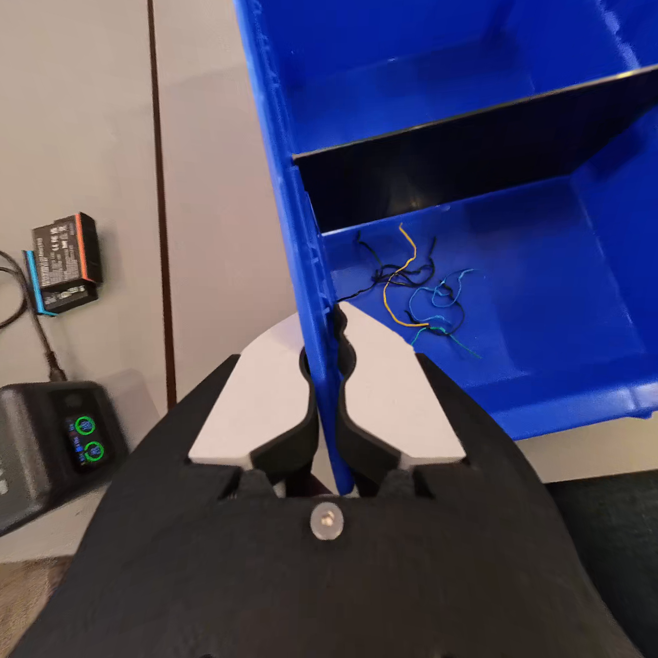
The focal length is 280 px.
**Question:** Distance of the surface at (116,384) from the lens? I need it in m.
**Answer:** It's 0.211 m away.

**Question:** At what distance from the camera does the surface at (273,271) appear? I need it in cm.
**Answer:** Its depth is about 20.8 cm.

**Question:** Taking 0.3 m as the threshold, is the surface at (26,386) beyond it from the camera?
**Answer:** No

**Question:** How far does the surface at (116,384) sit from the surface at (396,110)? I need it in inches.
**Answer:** Roughly 11.8 in.

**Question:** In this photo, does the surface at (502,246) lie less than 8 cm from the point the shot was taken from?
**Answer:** No

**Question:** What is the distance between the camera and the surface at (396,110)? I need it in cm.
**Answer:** Roughly 20.9 cm.

